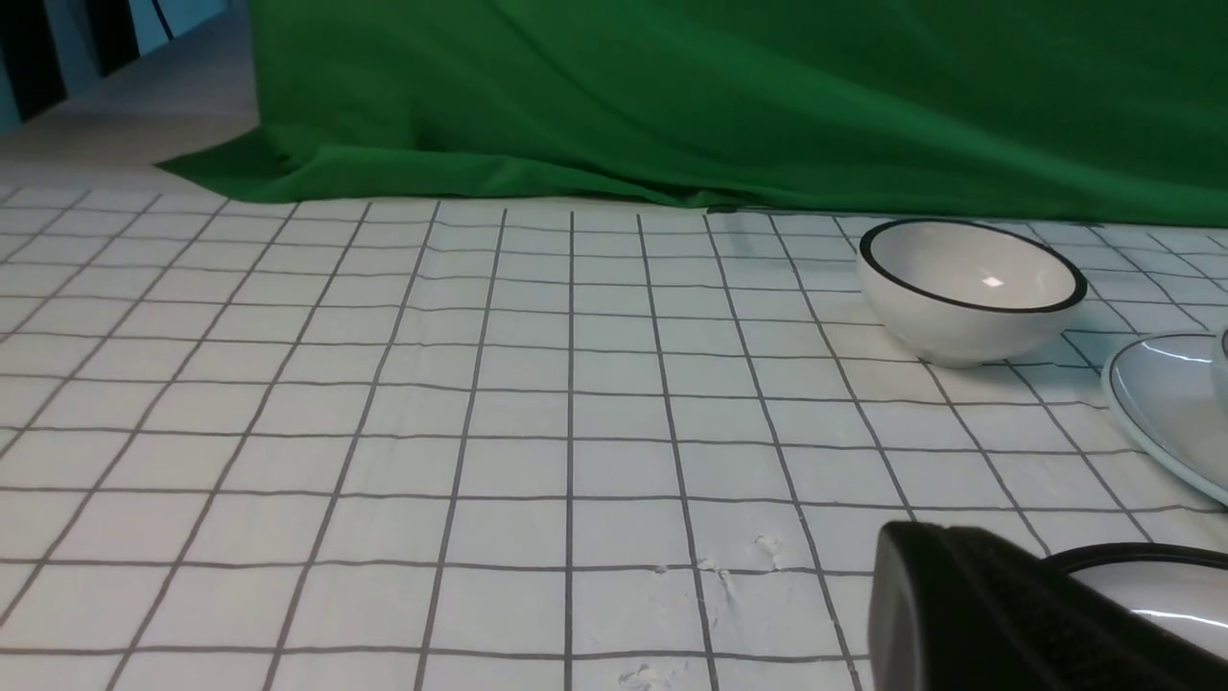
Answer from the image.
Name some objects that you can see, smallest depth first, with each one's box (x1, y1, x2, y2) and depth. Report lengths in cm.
- white plate: [1050, 544, 1228, 658]; 31.4 cm
- white plate: [1102, 332, 1228, 504]; 44.2 cm
- white bowl: [858, 219, 1087, 368]; 49.3 cm
- green cloth: [163, 0, 1228, 226]; 62.5 cm

